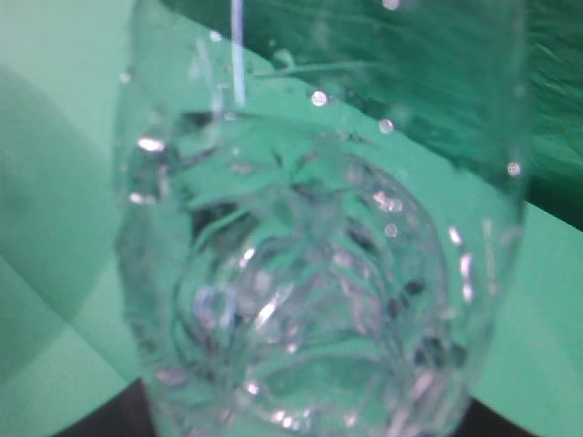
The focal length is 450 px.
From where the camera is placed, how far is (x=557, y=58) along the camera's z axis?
1.230 feet

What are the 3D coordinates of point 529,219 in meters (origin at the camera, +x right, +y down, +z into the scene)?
(0.217, 0.016, 0.415)

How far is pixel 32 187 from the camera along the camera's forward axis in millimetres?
321

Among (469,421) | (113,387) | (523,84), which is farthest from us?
(523,84)

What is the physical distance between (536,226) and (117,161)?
0.368m

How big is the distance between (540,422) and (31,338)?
12.03 inches

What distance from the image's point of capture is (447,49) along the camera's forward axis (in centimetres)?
41.8

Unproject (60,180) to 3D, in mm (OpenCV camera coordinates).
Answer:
(-171, -16, 331)

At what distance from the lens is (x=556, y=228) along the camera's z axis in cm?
41.1

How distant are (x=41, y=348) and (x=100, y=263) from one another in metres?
0.061

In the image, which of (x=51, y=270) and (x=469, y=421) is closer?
(x=469, y=421)

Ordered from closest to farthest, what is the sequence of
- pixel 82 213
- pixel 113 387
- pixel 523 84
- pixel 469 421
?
pixel 469 421
pixel 113 387
pixel 82 213
pixel 523 84

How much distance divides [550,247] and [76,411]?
37.8cm

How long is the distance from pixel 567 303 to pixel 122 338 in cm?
32.3

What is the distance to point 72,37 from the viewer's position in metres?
0.470

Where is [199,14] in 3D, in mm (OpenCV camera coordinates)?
(-103, -206, 492)

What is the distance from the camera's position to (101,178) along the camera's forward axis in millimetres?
340

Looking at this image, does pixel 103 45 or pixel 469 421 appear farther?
pixel 103 45

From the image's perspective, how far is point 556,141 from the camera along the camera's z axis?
1.327 feet

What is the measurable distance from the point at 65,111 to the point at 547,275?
42.4 centimetres

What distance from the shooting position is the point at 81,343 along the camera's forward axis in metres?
0.253

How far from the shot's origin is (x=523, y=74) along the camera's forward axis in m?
0.397
